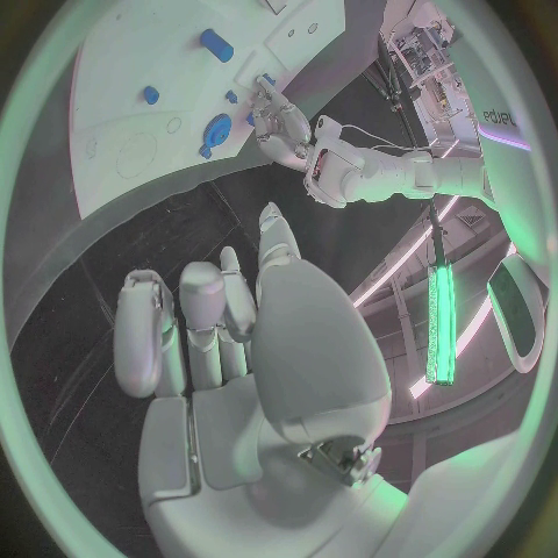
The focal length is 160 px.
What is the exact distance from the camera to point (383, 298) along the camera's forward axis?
2.692 meters

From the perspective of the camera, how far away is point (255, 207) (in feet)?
3.274

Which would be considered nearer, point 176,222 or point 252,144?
point 252,144

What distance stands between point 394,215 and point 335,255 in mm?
597

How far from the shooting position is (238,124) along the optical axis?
28.2cm

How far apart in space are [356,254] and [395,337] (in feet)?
6.223

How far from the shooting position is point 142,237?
0.583 metres

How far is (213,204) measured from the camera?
86.6 centimetres

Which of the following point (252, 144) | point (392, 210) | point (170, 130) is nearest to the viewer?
point (170, 130)

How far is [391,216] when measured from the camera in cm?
103.8

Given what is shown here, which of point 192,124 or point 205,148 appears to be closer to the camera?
point 192,124

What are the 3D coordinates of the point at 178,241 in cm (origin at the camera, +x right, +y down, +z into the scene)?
(-50.5, -15.5, 72.6)

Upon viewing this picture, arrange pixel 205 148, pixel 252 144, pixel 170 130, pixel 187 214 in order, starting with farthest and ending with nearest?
pixel 187 214 > pixel 252 144 > pixel 205 148 > pixel 170 130

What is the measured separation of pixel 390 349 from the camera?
6.927 ft

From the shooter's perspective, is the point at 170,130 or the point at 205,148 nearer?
the point at 170,130

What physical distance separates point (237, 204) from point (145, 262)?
0.634m

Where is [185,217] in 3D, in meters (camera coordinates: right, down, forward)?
(-0.481, -0.260, 0.743)

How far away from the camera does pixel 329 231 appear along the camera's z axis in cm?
109.2

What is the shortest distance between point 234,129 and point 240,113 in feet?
0.136

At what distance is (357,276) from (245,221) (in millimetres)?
979

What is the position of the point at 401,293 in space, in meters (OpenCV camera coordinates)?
(2.061, 0.201, 2.055)

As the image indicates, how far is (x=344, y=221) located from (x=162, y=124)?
1152 millimetres

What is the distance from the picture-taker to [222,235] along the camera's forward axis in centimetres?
92.4
